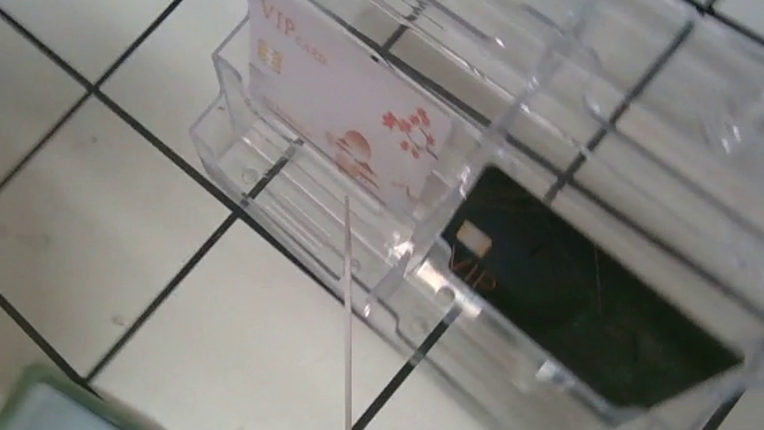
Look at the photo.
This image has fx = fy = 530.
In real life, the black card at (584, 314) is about 8 cm long.
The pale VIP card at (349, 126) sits 19 cm from the camera.
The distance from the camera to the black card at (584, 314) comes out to 16 cm.
